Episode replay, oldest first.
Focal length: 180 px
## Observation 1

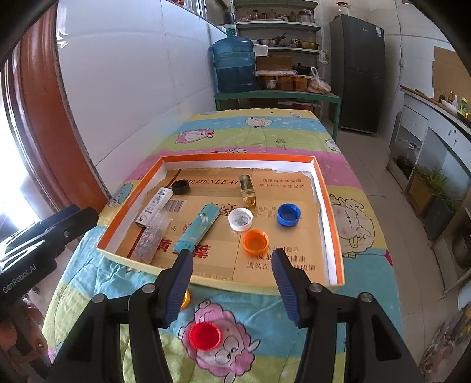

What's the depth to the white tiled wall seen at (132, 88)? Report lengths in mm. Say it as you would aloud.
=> Three hundred forty-one millimetres.
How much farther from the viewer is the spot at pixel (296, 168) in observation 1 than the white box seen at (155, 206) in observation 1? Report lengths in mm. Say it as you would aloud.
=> Forty-three millimetres.
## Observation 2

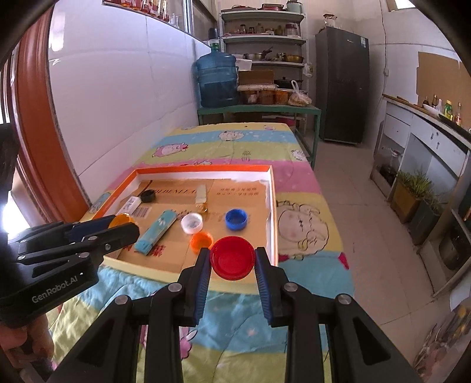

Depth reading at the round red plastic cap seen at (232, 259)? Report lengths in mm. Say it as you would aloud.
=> One hundred twenty-one millimetres.
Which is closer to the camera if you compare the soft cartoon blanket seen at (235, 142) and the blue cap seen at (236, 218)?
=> The blue cap.
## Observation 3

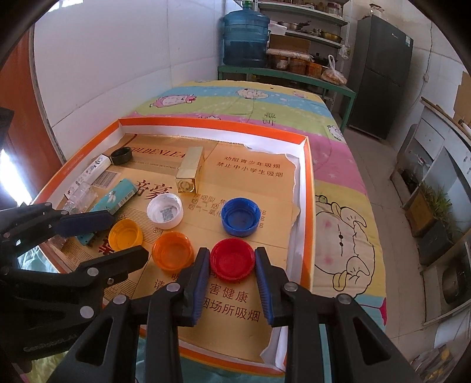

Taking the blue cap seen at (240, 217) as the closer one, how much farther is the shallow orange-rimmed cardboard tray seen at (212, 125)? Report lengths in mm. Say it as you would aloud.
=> Seventy-one millimetres.
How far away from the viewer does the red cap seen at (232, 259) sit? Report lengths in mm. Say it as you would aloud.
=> One hundred twenty-four millimetres.
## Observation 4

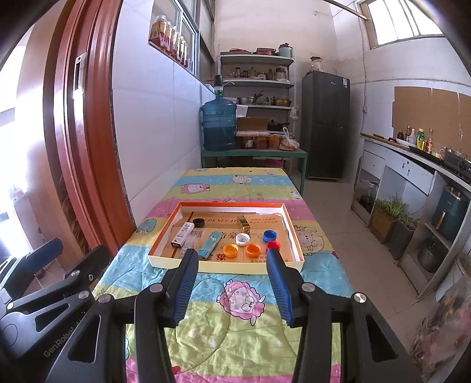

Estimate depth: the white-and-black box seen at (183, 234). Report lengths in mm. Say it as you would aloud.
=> Four hundred two millimetres.
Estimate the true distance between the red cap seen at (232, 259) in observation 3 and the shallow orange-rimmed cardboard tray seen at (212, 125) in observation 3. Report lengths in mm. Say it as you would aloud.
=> One hundred seventy-two millimetres.
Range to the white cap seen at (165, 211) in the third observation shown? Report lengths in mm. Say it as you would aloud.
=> One hundred forty-six millimetres.
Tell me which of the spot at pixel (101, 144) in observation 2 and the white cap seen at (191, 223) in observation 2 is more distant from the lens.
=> The spot at pixel (101, 144) in observation 2.
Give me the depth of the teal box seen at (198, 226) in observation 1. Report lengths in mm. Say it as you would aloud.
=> Two hundred twenty-five millimetres.
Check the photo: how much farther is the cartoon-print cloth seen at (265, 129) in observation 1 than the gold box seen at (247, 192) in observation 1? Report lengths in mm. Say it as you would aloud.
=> Two hundred twenty-five millimetres.
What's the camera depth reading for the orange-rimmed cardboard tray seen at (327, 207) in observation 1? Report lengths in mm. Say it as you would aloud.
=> Two hundred ten millimetres.
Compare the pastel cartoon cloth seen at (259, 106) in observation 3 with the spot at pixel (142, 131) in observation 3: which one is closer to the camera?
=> The spot at pixel (142, 131) in observation 3.
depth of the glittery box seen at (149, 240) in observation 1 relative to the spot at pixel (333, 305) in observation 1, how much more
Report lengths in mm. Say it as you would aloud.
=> One hundred forty-seven millimetres.
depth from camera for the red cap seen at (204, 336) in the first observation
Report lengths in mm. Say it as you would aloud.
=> One hundred thirty-eight millimetres.
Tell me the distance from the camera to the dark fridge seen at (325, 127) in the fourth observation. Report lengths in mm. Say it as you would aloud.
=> One thousand nine hundred twenty-four millimetres.
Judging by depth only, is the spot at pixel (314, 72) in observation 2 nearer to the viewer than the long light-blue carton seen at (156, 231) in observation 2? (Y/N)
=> N.
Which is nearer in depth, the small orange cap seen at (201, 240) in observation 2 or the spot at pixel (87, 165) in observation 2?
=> The small orange cap seen at (201, 240) in observation 2.
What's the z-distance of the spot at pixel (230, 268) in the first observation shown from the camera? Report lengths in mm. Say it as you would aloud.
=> One hundred ninety-six millimetres.
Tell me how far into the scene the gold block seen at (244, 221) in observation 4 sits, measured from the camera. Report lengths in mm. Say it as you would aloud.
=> Four hundred thirty-five millimetres.
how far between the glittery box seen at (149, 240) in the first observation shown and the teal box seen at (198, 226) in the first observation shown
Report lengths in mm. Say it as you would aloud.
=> Sixty-seven millimetres.
